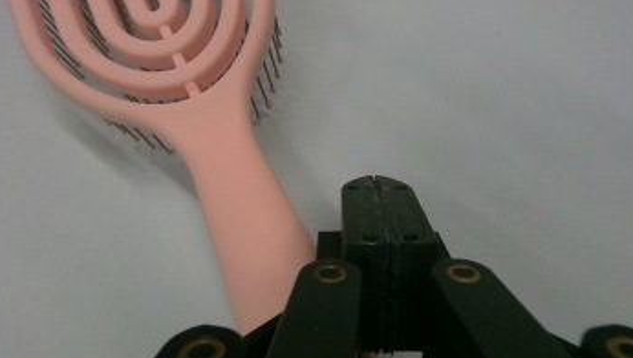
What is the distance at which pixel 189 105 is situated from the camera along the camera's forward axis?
0.367 feet

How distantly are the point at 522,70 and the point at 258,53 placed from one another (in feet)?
0.323

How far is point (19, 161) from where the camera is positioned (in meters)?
0.133

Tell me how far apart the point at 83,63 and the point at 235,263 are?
0.236ft

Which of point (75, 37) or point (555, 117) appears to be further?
point (555, 117)

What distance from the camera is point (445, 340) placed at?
0.063 m

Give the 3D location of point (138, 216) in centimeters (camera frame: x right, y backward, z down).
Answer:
(-5.4, -12.5, 1.2)

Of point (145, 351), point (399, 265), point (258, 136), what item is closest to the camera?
point (399, 265)

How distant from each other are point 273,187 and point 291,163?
0.043 metres

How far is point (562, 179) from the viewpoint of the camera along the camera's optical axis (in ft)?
0.415

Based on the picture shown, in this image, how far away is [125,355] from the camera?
0.108 m

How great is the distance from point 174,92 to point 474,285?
0.299ft

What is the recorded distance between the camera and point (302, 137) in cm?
13.5

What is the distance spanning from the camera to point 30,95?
0.471ft

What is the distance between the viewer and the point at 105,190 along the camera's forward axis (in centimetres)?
12.8

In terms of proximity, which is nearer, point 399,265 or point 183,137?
point 399,265

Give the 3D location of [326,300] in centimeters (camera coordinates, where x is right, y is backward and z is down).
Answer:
(0.2, -6.3, 2.0)

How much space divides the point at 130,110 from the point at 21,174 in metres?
0.052

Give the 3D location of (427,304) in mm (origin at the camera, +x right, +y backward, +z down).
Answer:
(21, -73, 23)

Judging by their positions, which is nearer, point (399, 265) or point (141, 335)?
point (399, 265)

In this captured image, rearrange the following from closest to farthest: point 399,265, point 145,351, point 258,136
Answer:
point 399,265, point 145,351, point 258,136

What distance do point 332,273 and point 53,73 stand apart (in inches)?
3.62

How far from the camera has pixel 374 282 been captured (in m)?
0.077
